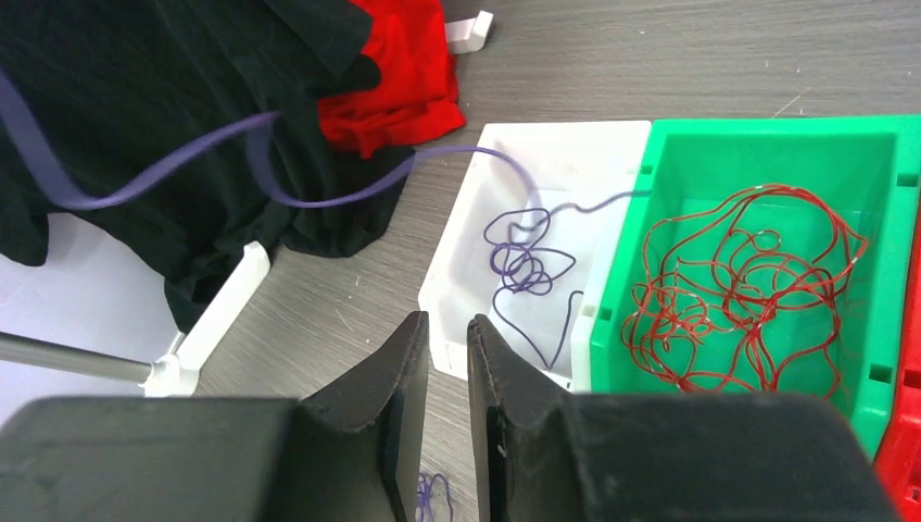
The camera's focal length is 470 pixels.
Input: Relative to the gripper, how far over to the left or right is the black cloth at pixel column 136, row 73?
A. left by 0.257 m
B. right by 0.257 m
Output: A.
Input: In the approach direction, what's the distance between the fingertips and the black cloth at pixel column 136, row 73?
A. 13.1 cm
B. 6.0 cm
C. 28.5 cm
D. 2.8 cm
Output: C.
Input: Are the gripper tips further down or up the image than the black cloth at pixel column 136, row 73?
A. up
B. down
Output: B.
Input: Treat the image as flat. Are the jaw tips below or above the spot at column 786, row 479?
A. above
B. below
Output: A.
